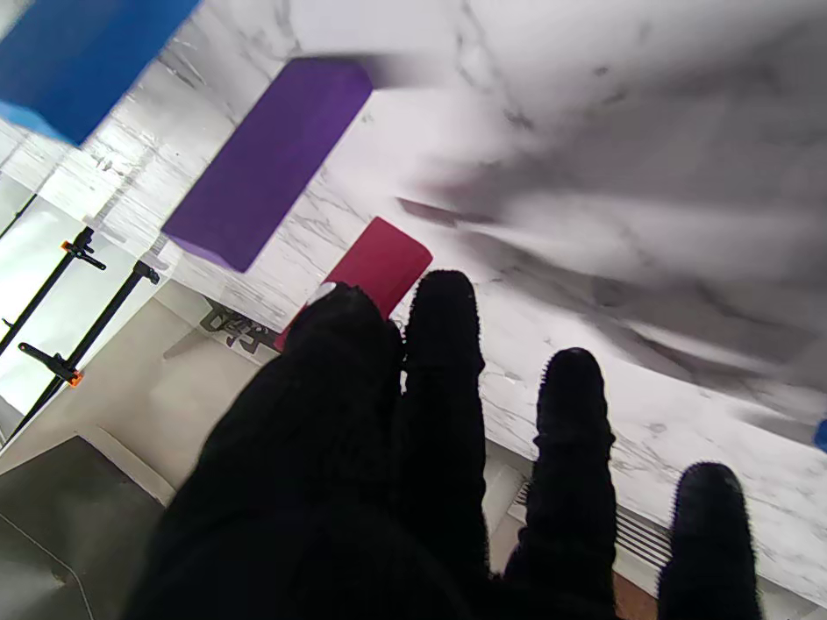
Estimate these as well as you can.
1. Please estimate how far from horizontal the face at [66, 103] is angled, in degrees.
87 deg
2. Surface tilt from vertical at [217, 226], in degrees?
2 deg
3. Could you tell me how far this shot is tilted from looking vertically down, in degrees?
76 deg
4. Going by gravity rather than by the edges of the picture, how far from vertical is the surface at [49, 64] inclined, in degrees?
1 deg
